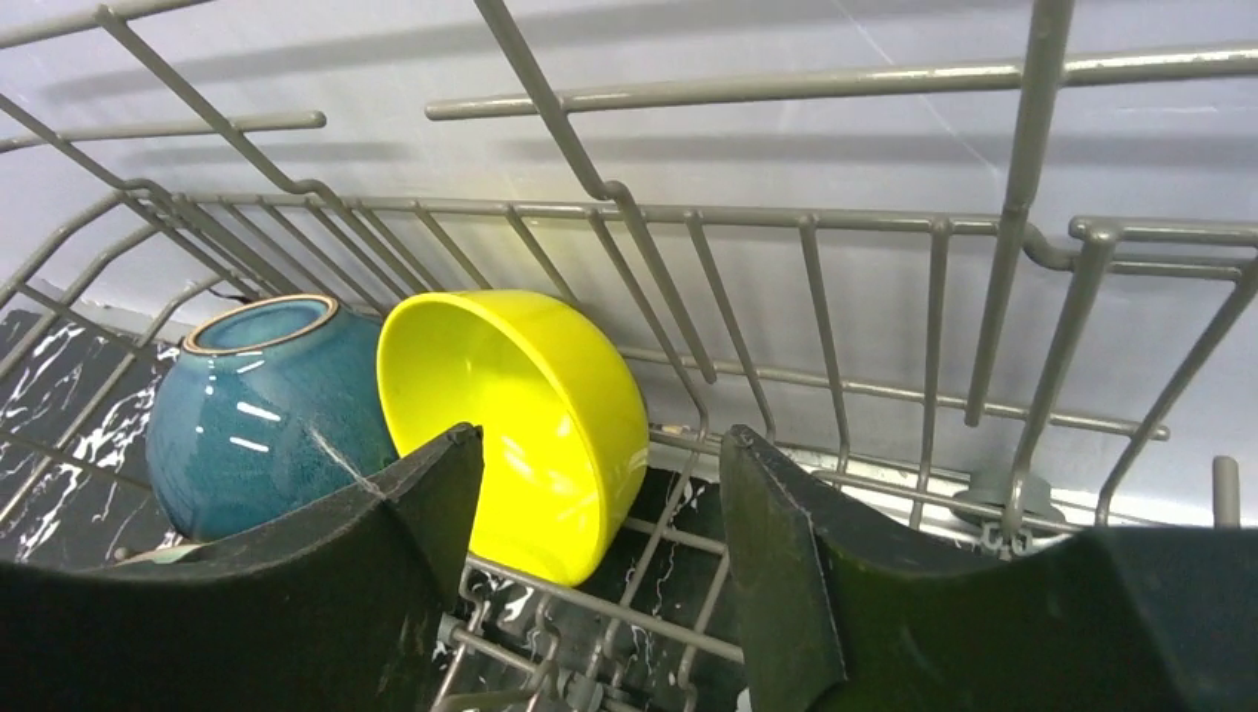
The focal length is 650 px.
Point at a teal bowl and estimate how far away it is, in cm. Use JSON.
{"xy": [269, 430], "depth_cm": 24.0}
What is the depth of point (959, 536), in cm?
23.9
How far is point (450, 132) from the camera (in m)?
0.183
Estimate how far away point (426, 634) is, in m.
0.107
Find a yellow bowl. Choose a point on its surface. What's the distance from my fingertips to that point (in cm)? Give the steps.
Where the fingertips would meet: pixel (596, 438), depth ~ 14.9 cm
Yellow bowl: pixel (496, 359), depth ~ 25.6 cm
Forward = object depth - fingertip depth = 25.6 - 14.9 = 10.7 cm
Right of the fingertips ~ -4.5 cm
Down from the fingertips ~ -1.9 cm
Straight-line distance = sqrt(forward**2 + right**2 + down**2) = sqrt(10.7**2 + (-4.5)**2 + (-1.9)**2) = 11.8 cm
